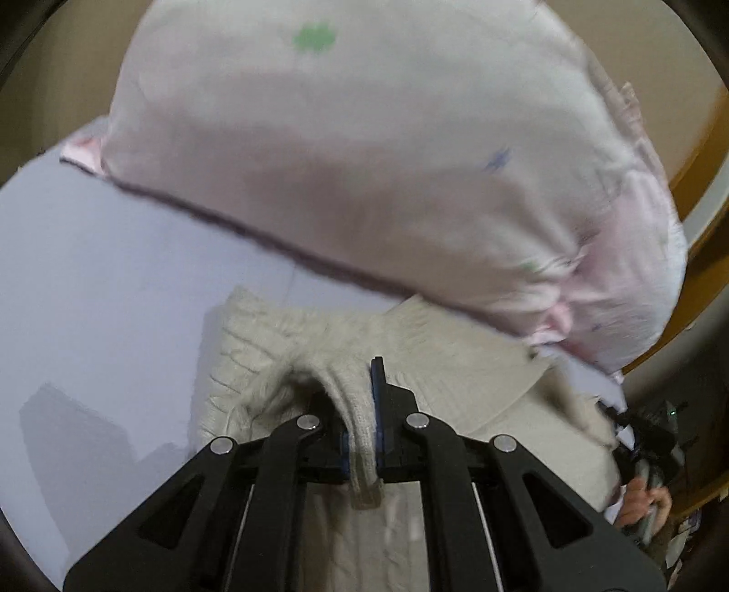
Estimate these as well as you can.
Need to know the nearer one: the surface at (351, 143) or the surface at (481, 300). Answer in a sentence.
When the surface at (351, 143) and the surface at (481, 300) are compared by distance to the camera, the closer is the surface at (351, 143).
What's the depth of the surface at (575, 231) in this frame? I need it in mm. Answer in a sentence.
The distance from the camera to the surface at (575, 231) is 219 millimeters.
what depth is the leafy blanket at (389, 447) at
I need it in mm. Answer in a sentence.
The camera can't see the leafy blanket from here.
